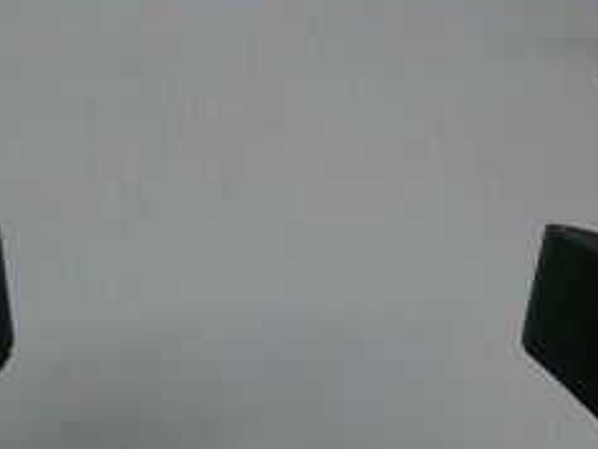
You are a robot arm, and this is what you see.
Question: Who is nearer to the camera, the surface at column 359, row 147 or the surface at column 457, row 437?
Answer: The surface at column 457, row 437.

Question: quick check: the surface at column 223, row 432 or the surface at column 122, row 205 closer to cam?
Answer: The surface at column 223, row 432.

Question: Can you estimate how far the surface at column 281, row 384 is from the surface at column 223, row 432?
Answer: 2.7cm.

